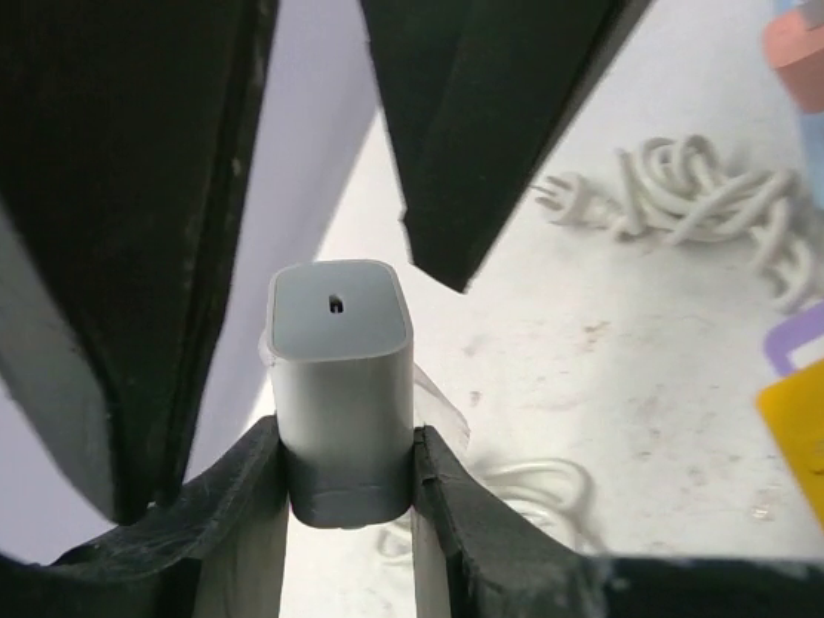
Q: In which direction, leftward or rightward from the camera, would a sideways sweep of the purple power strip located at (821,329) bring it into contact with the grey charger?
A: leftward
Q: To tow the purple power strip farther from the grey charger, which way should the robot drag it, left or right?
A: right
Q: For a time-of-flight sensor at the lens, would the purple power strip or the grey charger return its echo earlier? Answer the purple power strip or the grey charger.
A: the grey charger
